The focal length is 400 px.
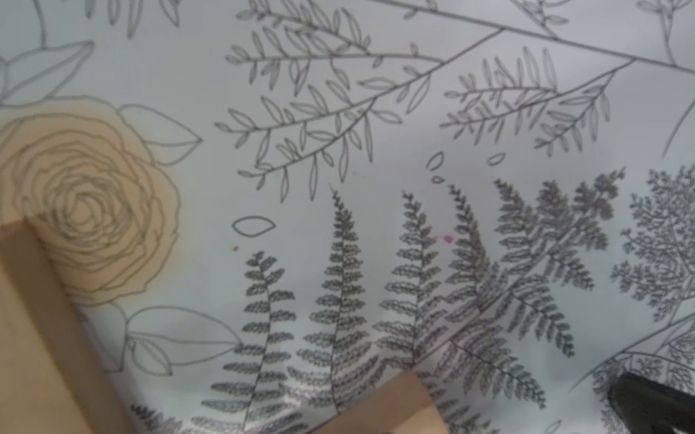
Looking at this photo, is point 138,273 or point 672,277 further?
point 672,277

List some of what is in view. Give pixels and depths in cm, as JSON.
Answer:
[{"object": "slanted tan block", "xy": [412, 417], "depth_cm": 10.0}]

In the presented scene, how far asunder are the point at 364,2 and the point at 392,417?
0.093 metres

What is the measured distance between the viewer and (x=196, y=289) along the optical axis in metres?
0.089

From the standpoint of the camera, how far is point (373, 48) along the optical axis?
8.9 centimetres

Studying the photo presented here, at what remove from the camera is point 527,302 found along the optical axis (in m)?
0.117

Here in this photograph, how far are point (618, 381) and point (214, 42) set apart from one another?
0.149 meters

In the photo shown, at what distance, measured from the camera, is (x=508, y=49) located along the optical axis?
3.87 inches

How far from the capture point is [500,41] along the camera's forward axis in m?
0.097

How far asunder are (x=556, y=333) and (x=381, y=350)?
0.056 m

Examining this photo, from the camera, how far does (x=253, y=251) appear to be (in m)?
0.091

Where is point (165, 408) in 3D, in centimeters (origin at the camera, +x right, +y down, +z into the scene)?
(-4.4, 4.4, 9.3)

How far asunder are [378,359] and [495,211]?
0.158 feet

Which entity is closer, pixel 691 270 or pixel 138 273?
pixel 138 273

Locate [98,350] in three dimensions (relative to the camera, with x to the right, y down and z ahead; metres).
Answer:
(-0.056, 0.028, 0.086)

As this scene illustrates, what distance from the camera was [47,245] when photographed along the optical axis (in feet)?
0.258

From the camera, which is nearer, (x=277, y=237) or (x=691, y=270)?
(x=277, y=237)

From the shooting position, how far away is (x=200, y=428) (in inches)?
3.81
